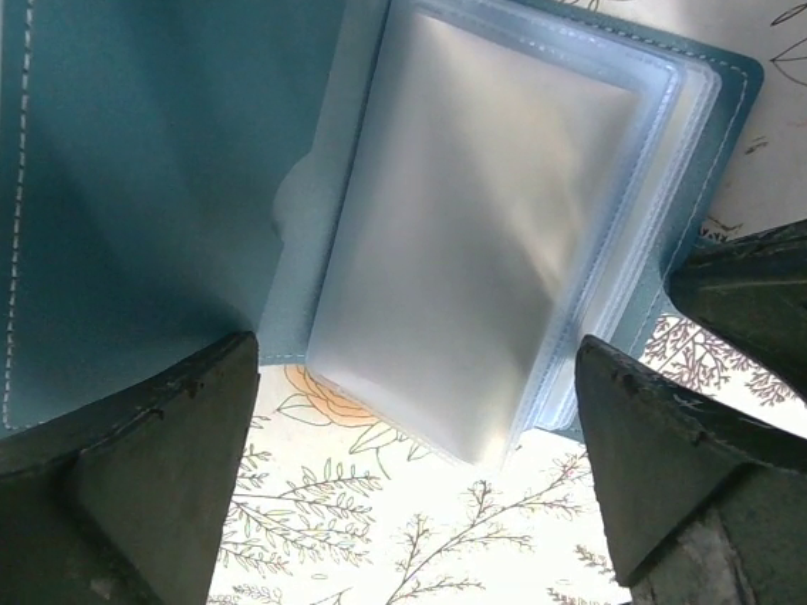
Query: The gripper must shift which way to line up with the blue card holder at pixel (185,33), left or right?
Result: Pretty sure it's left.
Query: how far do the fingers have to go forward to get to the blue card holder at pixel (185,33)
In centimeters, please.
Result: 1.2 cm.
